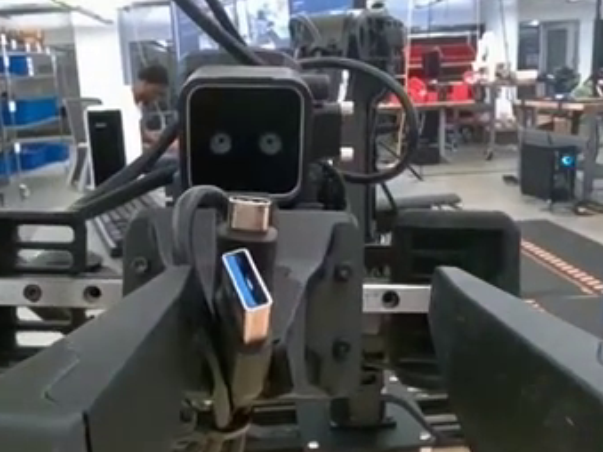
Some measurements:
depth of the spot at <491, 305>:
8.9 centimetres.
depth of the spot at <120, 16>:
496.2 centimetres.
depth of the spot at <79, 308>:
19.8 centimetres.
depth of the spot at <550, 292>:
309.3 centimetres.
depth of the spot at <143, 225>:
18.0 centimetres.
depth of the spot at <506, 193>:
514.3 centimetres.
